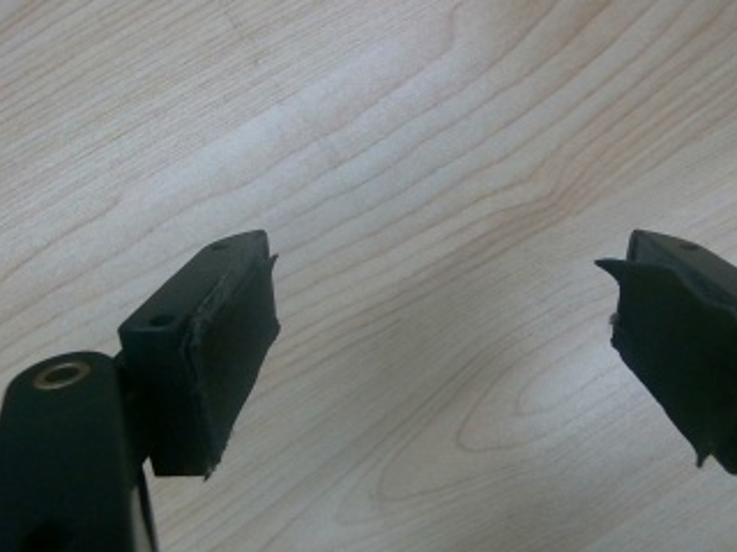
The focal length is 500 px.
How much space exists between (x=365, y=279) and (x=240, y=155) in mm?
61

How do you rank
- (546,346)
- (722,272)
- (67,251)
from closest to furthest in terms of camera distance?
(722,272) → (546,346) → (67,251)

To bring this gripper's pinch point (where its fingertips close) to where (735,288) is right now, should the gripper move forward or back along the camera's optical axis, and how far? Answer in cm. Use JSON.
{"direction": "back", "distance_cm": 3.1}

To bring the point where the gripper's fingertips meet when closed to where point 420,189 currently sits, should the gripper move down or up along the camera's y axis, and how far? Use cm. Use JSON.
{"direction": "up", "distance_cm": 2.5}

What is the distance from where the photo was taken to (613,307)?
0.516 feet

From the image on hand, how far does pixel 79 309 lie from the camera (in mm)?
177

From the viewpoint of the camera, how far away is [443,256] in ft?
0.541

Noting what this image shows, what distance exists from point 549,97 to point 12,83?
18.9cm

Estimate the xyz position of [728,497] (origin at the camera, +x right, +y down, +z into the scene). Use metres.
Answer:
(0.114, 0.071, 0.148)

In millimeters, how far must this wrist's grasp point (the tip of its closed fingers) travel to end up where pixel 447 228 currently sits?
61

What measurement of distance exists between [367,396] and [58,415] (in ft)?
0.346

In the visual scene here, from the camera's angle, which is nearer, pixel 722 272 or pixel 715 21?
pixel 722 272

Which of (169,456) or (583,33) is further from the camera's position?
(583,33)

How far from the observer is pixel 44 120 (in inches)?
7.30

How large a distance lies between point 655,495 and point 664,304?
98mm

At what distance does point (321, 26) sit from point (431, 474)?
0.518 ft

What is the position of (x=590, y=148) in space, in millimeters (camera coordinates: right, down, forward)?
(76, -44, 164)

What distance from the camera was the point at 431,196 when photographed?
0.549ft

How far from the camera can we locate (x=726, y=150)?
159 millimetres

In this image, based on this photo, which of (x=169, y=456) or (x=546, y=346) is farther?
(x=546, y=346)

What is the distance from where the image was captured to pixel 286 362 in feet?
0.548

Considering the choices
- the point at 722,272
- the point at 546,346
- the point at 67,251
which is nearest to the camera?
the point at 722,272

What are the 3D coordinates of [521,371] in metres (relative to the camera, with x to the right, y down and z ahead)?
(0.050, 0.031, 0.158)

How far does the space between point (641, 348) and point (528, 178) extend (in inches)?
3.32

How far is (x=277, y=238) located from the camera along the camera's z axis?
0.563 feet

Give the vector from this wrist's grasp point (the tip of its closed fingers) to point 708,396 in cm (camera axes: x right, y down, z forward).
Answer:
(4.1, 2.4, -3.1)

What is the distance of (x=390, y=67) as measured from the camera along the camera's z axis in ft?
0.572
